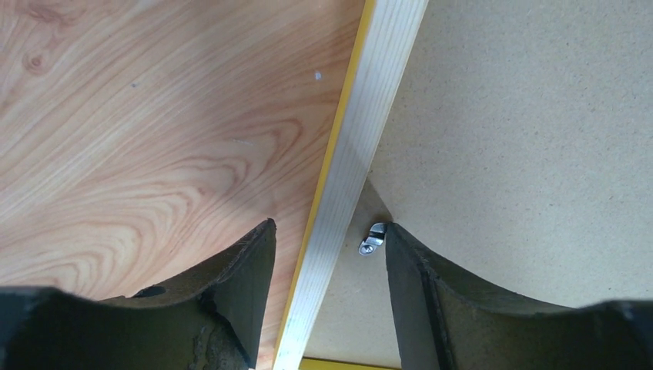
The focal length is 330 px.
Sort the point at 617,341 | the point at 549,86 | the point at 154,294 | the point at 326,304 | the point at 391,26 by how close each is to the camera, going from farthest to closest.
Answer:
the point at 326,304
the point at 549,86
the point at 391,26
the point at 154,294
the point at 617,341

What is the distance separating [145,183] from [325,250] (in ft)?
0.283

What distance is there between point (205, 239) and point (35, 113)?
86mm

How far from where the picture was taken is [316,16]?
0.364 ft

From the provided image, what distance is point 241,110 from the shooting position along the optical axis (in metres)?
0.130

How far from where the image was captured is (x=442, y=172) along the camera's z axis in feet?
0.475

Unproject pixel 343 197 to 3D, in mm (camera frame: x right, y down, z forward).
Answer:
(4, 4, 130)

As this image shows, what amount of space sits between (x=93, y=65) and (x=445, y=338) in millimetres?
143

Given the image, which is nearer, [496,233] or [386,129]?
[386,129]

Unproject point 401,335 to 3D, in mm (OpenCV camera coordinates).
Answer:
(23, 49, 111)

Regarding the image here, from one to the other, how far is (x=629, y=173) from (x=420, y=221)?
9.3cm

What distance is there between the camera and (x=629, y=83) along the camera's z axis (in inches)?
4.83

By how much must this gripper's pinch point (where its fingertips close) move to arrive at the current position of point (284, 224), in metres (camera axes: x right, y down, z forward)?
(-0.022, 0.000, 0.014)

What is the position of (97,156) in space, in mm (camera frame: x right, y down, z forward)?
(-100, -14, 140)

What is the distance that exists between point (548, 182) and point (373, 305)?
0.376 feet

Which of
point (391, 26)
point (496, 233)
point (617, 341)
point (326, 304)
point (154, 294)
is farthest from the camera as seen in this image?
point (326, 304)

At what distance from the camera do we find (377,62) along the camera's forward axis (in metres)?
0.104

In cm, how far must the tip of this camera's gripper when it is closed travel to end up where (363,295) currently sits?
6.5

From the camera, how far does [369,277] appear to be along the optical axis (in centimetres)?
18.4

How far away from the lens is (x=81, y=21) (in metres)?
0.111

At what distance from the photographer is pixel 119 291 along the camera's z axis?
0.627 ft

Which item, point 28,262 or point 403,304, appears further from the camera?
point 28,262

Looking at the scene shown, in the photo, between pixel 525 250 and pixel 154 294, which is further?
pixel 525 250

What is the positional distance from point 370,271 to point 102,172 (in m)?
0.137

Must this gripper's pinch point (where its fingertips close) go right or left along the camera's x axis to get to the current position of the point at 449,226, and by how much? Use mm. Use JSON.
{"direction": "right", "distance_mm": 58}

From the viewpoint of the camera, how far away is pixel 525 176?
0.146 m

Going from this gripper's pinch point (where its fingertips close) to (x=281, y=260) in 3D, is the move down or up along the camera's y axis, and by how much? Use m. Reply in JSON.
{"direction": "down", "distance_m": 0.021}
